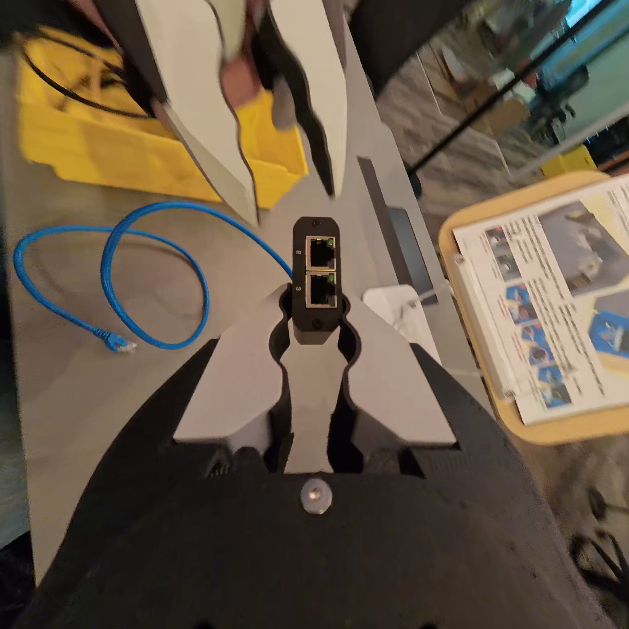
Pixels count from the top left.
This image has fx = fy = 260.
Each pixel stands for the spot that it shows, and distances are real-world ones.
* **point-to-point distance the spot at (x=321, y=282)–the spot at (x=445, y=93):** 4.13 m
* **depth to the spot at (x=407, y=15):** 0.92 m
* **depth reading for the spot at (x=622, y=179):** 0.35 m
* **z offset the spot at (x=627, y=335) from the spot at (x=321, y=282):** 0.22 m
